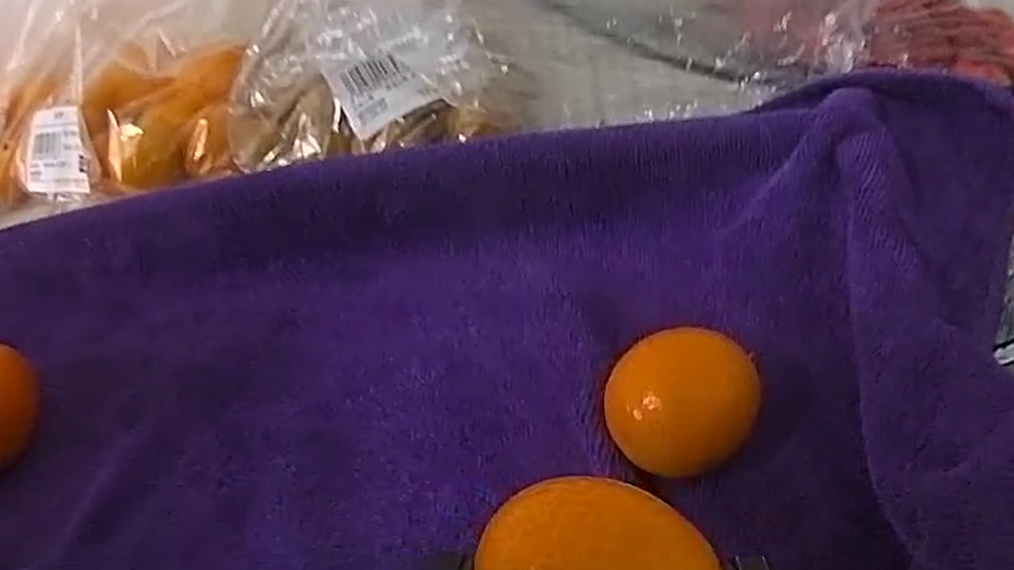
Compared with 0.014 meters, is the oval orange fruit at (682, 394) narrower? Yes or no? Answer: no
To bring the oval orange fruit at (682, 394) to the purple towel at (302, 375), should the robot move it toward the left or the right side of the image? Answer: left
